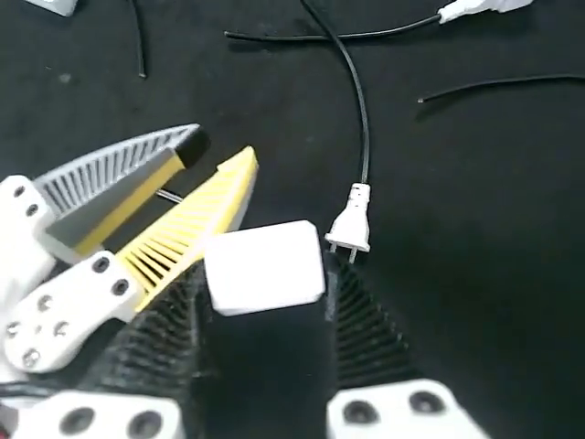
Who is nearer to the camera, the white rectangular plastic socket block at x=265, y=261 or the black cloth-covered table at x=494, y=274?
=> white rectangular plastic socket block
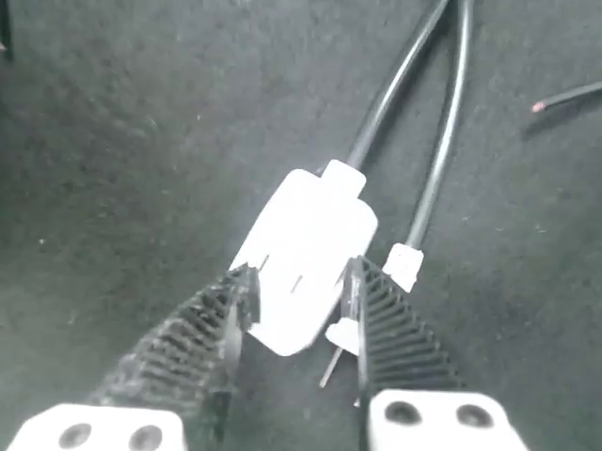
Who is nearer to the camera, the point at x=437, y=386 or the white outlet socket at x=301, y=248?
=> point at x=437, y=386
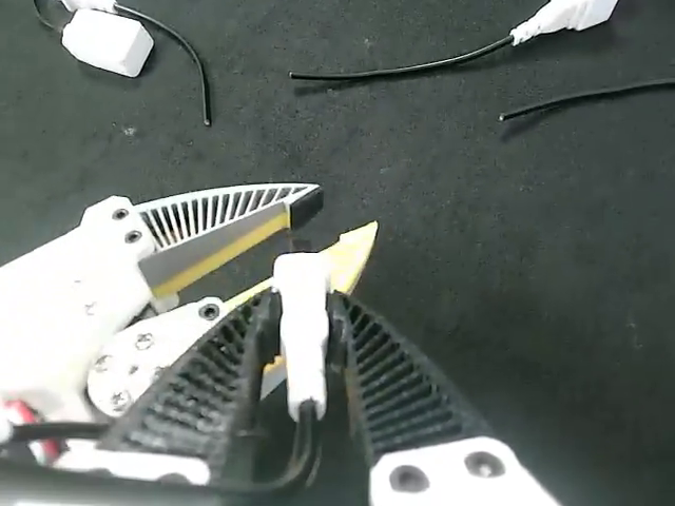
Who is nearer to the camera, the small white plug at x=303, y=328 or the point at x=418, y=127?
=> small white plug at x=303, y=328
